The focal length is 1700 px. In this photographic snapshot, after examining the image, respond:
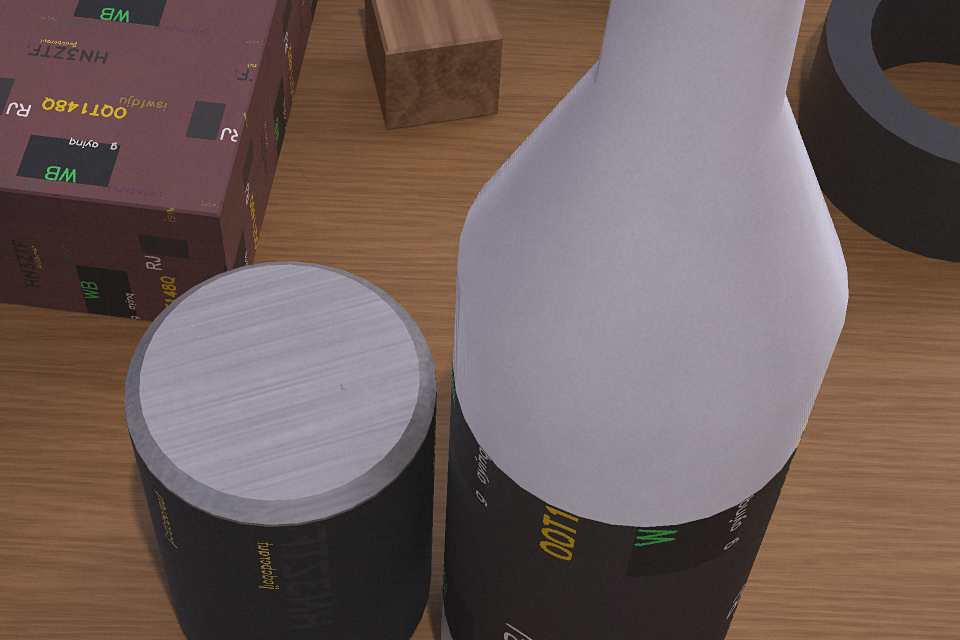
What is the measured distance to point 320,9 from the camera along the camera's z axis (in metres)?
0.623

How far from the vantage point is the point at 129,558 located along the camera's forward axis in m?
0.496

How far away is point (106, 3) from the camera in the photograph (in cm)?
53.8

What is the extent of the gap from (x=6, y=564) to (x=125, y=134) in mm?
131

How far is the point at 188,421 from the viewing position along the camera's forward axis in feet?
1.297

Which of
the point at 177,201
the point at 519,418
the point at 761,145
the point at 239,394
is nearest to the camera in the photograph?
the point at 761,145

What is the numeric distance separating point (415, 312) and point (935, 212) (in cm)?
17.1

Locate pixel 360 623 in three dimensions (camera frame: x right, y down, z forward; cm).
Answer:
(-3.1, 7.9, 44.2)

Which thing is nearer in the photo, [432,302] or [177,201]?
[177,201]

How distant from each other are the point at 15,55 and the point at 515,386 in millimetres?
272

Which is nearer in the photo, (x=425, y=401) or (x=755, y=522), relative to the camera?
(x=755, y=522)

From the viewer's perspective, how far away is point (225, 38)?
1.742ft

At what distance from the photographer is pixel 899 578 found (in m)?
0.501

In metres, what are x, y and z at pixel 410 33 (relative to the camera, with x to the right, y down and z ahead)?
(-0.023, -0.095, 0.564)

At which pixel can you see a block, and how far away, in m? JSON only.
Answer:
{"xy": [433, 59], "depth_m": 0.566}

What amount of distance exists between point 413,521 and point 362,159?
0.633 feet

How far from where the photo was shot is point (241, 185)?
0.520 m

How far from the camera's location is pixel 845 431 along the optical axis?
529 millimetres
